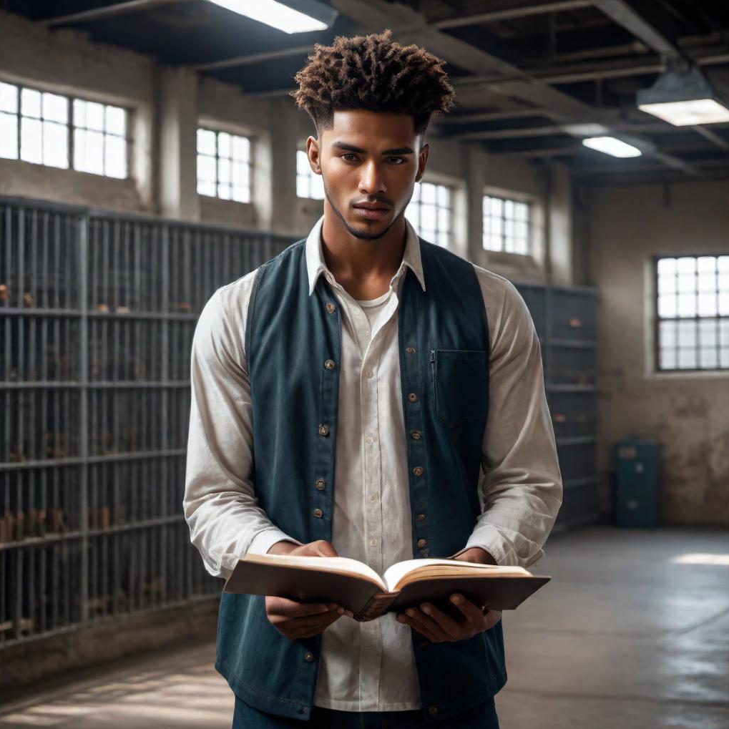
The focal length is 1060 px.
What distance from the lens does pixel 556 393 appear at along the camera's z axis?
11.9 meters

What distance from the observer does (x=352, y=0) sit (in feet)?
20.0

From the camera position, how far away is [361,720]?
176 centimetres

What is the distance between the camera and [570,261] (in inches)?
499

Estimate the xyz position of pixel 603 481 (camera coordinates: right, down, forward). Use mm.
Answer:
(2942, 1436, 13006)

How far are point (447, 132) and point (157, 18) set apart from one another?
4.17 meters

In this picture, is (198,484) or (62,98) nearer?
(198,484)

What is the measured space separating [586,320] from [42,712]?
8768mm

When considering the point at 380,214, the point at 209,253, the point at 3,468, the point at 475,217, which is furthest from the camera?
the point at 475,217

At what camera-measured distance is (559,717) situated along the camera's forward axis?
536 cm

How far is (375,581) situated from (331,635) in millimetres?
333

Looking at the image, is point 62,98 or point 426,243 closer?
point 426,243

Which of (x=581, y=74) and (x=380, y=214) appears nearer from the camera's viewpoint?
(x=380, y=214)

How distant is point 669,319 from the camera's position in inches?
506

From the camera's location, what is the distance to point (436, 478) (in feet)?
5.89

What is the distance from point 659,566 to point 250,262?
4.82m

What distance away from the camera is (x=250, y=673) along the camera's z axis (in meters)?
1.81

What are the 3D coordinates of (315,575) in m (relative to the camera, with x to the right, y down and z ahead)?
(-0.07, 0.30, 1.52)

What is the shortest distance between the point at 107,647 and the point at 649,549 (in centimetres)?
611

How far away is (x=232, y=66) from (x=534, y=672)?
16.3ft

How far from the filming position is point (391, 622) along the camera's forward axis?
5.88 feet

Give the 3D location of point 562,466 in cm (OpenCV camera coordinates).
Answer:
(226, 117, 1205)

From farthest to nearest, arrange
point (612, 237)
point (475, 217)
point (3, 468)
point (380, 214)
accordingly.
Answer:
point (612, 237), point (475, 217), point (3, 468), point (380, 214)
